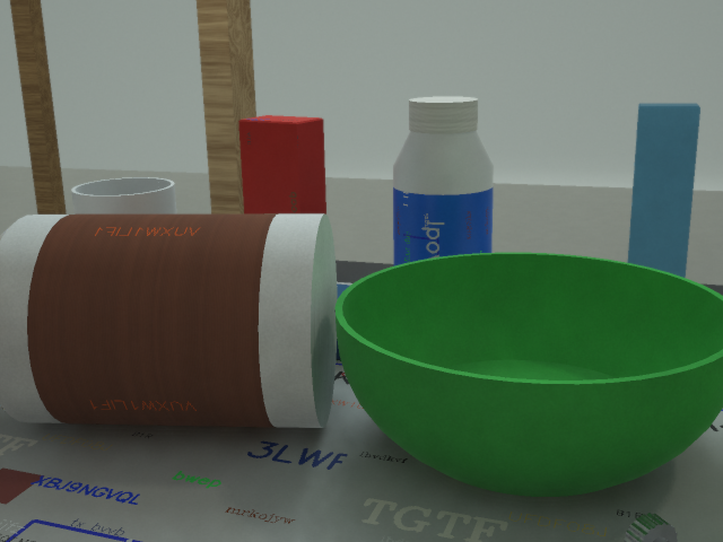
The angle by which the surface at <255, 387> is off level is 74°.
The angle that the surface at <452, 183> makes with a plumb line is 0°.
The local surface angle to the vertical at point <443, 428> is 14°.
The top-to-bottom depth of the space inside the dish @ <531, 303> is 36 millimeters.
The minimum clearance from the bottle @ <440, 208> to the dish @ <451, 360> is 54 millimeters.
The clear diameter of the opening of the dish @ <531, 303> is 114 millimeters.
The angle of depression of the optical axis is 16°.
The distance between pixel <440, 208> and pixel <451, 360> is 83 millimeters.
